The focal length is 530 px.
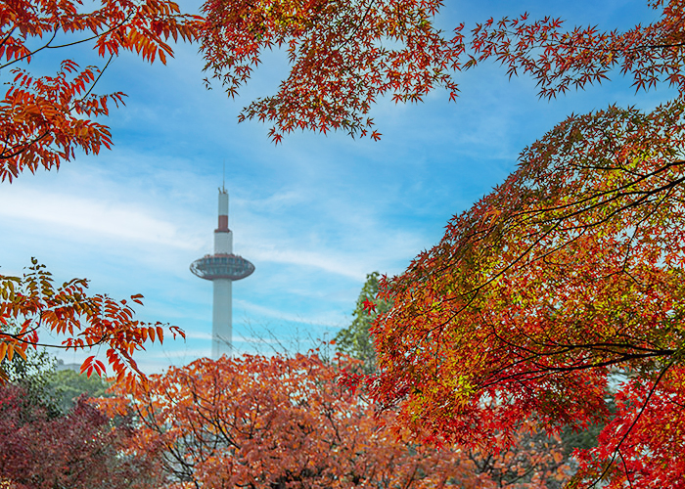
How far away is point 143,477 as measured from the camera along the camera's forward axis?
883 cm

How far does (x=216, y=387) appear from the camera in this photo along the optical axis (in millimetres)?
8570

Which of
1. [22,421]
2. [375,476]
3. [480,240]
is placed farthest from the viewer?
[22,421]

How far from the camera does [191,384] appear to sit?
8609 millimetres

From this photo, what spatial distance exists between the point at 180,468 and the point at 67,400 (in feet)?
54.2

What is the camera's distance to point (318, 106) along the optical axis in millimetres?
5746

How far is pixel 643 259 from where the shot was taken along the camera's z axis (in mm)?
4578

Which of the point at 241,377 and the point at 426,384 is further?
the point at 241,377

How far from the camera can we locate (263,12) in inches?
217

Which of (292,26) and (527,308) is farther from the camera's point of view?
(292,26)

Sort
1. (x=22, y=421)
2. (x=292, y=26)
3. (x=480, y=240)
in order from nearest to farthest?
(x=480, y=240), (x=292, y=26), (x=22, y=421)

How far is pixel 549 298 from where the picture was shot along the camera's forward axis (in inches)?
174

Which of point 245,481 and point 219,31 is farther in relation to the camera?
point 245,481

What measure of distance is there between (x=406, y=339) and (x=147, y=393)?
244 inches

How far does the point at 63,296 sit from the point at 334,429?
17.4 ft

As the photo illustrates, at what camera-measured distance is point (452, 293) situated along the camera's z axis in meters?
3.98

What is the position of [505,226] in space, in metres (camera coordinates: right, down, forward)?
(1.14, -0.13, 3.72)

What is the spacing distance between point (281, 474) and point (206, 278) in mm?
51050

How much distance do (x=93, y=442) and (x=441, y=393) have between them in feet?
24.2

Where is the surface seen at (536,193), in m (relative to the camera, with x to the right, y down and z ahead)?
(1.33, -0.35, 3.63)

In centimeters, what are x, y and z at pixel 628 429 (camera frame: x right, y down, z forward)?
(228, 148, 423)

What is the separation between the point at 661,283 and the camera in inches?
176

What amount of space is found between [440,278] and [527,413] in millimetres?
1625
